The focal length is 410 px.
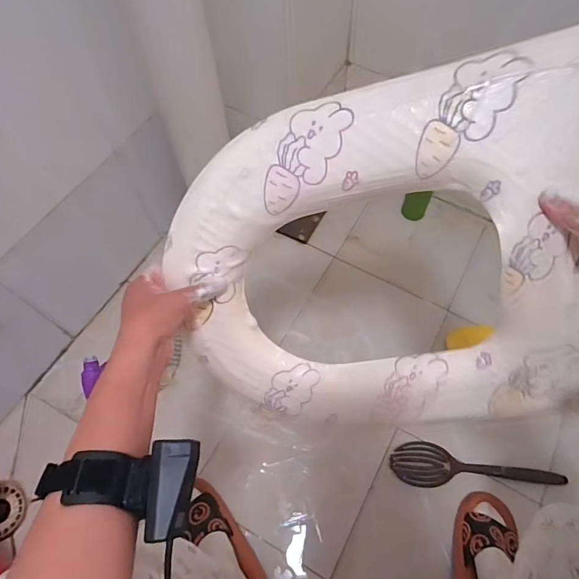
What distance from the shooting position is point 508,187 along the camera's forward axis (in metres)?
0.330

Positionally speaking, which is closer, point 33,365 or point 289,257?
point 33,365

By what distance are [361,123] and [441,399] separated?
296 mm

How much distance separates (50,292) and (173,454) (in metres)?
0.641

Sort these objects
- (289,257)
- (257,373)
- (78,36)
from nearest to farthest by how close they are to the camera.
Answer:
1. (257,373)
2. (78,36)
3. (289,257)

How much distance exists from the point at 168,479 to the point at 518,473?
744mm

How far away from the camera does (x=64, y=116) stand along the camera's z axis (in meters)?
0.733

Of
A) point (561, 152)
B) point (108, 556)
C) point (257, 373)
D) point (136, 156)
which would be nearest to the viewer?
point (108, 556)

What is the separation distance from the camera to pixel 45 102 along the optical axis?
698 mm

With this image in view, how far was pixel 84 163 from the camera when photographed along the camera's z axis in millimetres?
794

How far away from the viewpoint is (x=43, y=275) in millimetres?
804

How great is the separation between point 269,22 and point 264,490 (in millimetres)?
818

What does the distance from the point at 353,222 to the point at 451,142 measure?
2.381 feet

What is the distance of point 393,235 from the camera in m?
1.039

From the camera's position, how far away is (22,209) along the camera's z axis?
73.0cm

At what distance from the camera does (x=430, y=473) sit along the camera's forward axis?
75.7 centimetres

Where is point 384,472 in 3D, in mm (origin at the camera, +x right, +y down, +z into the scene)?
(191, 366, 798)

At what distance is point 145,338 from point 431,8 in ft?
2.416

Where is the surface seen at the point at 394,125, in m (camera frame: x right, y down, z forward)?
(0.089, -0.136, 0.345)

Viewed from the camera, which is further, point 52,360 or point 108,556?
point 52,360

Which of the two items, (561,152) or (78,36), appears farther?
(78,36)

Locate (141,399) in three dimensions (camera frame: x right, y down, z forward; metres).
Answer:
(-0.123, 0.093, 0.354)

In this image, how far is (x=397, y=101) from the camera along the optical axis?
1.127ft
